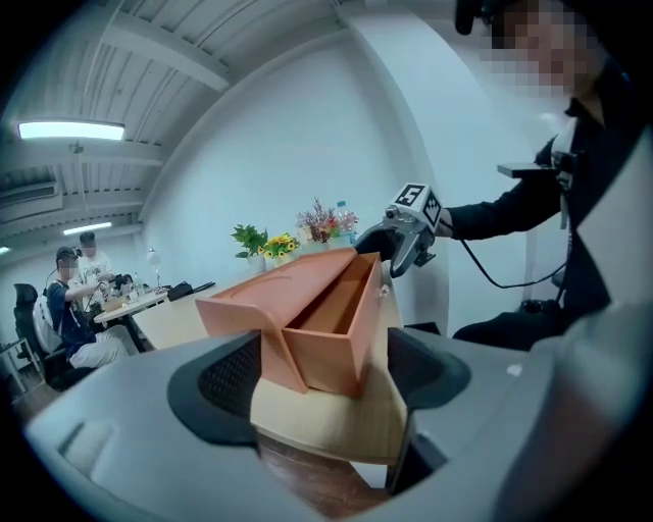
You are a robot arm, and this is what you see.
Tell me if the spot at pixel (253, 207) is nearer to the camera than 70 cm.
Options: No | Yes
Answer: No
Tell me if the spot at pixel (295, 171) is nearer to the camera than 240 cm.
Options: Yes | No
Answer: Yes
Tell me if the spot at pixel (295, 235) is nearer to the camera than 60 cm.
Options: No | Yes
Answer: No
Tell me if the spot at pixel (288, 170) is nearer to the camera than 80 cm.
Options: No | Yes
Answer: No
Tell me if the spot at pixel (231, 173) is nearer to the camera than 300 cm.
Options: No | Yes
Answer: Yes
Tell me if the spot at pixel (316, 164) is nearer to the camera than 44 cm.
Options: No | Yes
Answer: No
